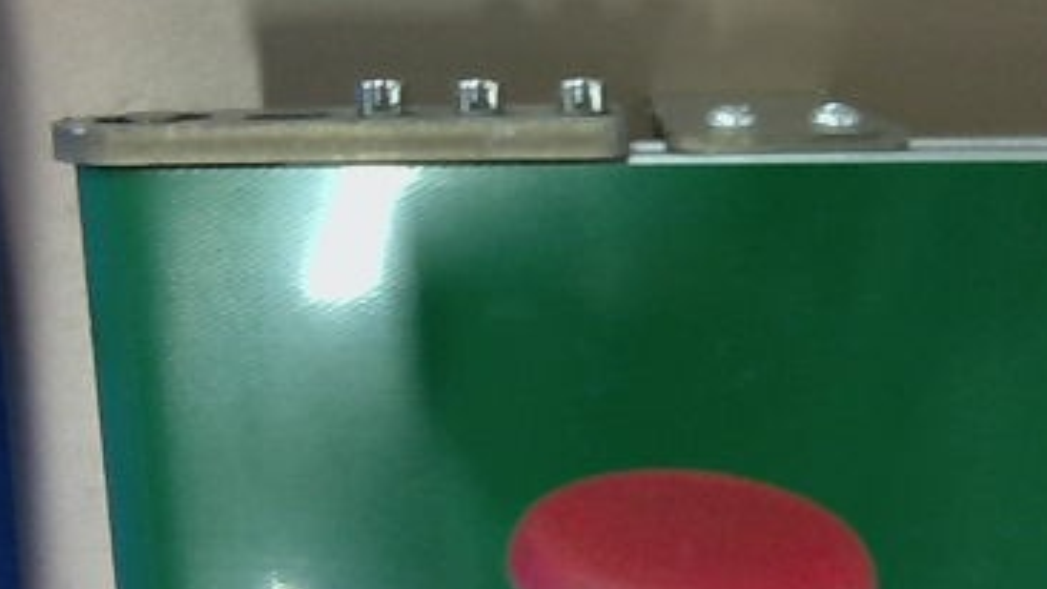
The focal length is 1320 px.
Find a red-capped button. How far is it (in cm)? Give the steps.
Pixel: (702, 567)
Endpoints: (510, 568), (873, 568)
Size in the image = 873 - 510 = 363 px
Actual size ~ 4.1 cm
Distance from the camera = focal length * actual size / size in the image = 1320 * 4.1 / 363 = 14.9 cm
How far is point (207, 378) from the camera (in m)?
0.19
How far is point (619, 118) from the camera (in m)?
0.18
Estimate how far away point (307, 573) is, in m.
0.20
